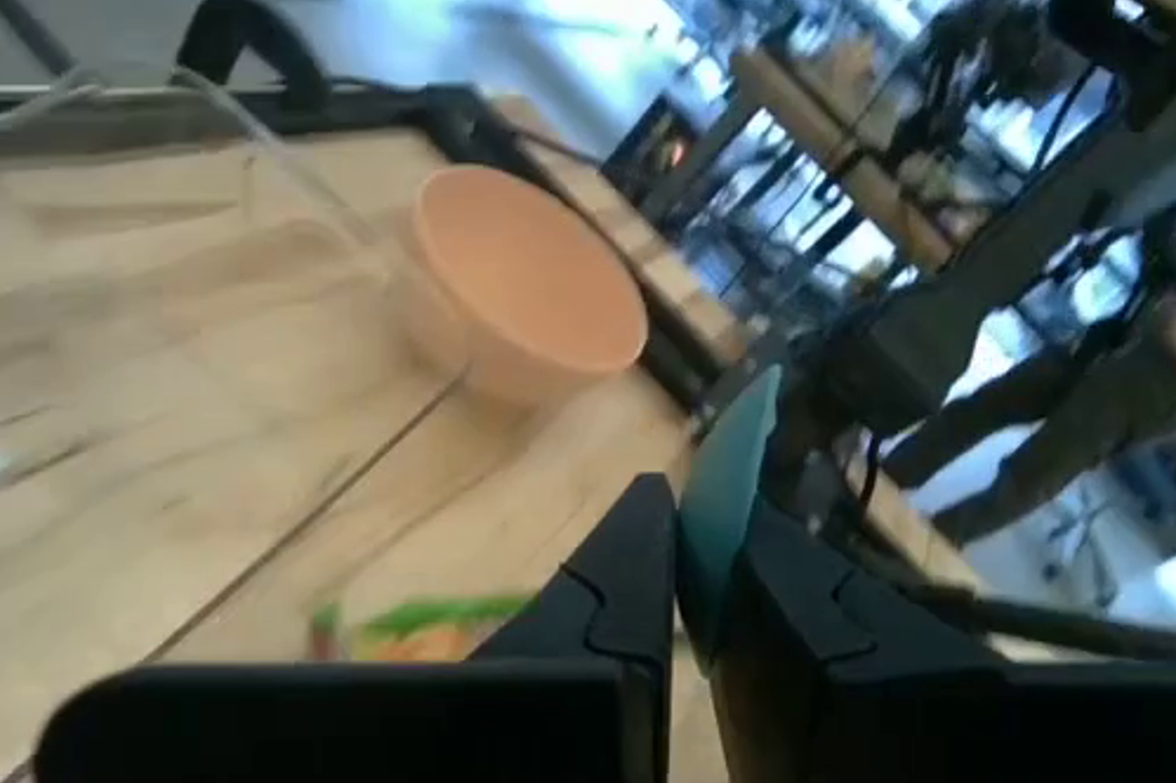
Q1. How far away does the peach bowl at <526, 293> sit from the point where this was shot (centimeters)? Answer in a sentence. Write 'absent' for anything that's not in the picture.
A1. The camera sees the peach bowl at <526, 293> at a depth of 48.1cm.

